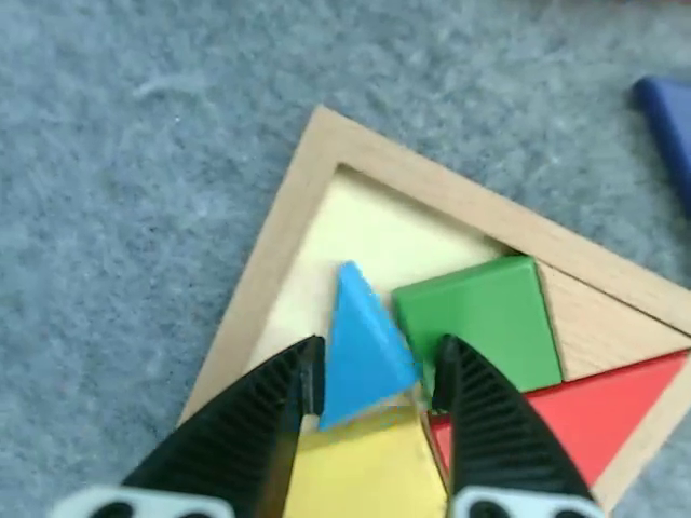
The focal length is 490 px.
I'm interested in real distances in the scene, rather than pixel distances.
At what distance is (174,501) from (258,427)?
0.069 feet

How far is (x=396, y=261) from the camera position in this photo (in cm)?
12.5

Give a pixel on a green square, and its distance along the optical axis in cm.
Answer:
(481, 317), 12.1 cm

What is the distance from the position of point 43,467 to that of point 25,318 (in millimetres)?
49

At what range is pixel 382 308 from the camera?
127mm

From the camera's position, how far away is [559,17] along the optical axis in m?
0.111

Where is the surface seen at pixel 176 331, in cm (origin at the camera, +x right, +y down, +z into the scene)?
(-5.0, 2.0, 13.5)

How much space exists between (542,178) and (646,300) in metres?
0.039

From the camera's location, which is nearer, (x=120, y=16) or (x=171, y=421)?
(x=120, y=16)

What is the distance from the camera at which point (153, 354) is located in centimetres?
13.8

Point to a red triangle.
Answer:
(551, 414)

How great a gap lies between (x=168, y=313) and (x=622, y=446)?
0.127 metres

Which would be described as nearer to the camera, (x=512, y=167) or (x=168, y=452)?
(x=168, y=452)

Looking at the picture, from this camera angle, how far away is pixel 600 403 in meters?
0.127

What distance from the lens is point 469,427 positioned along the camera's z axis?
92mm

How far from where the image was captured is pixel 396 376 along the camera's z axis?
124 millimetres

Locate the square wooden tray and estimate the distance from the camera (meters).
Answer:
[271, 248], 0.120 meters

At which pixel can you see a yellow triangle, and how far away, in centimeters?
[362,469], 13.4 centimeters

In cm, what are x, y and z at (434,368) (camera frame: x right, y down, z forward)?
(2.0, 2.8, 12.5)

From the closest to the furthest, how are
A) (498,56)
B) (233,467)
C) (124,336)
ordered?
(233,467) < (498,56) < (124,336)

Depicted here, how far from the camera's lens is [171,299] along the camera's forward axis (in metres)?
0.133

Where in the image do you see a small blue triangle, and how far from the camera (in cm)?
(362, 345), 12.3 cm
